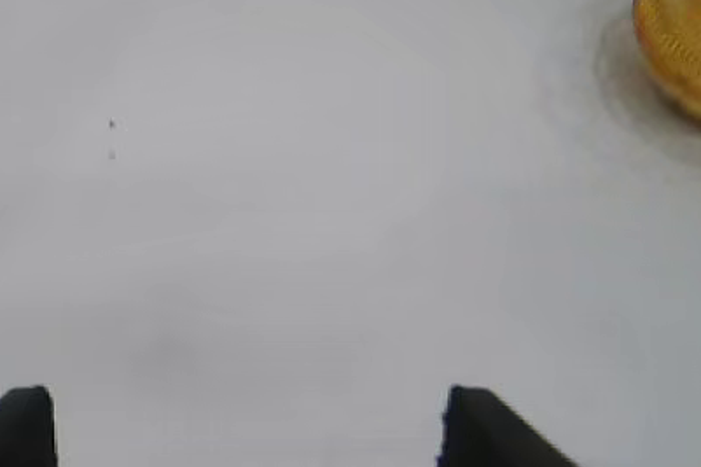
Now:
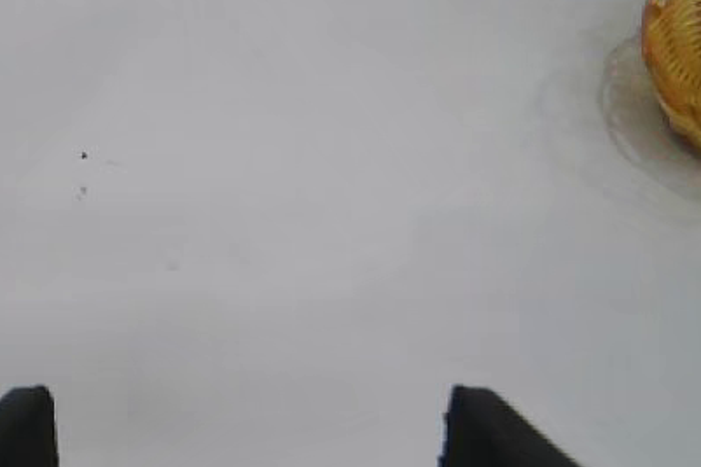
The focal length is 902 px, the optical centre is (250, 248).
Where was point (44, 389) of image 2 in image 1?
on the gripper
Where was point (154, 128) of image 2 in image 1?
[176, 101]
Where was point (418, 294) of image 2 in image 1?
[424, 253]
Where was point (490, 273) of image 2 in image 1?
[491, 233]
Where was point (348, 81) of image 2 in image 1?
[358, 55]
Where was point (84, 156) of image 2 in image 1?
[112, 128]
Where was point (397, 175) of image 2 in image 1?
[405, 143]
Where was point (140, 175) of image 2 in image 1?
[164, 145]
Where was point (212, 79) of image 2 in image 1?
[230, 55]
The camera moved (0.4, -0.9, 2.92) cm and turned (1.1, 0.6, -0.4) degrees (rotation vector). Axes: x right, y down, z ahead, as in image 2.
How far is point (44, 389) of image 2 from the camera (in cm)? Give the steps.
Match in image 1: it moves with the camera, so can't triangulate
Depth ≈ 11.7 cm
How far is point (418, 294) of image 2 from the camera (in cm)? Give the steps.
Match in image 1: (424, 253)
Lens distortion: small
With the camera's turn undone = (424, 253) rotated by (-1.1, -0.6, 0.4) degrees = (414, 271)
Parallax in y = 271 − 294 = -23 px
Pixels from centre = 271 − 248 = 23 px
Depth = (focal length × move down − pixels from centre × move ahead) ÷ parallax = (902 × (-0.9) − 23 × 2.92) ÷ (-23) = (-811.8 − 67.16) ÷ (-23) = -878.96 ÷ (-23) = 38.2 cm
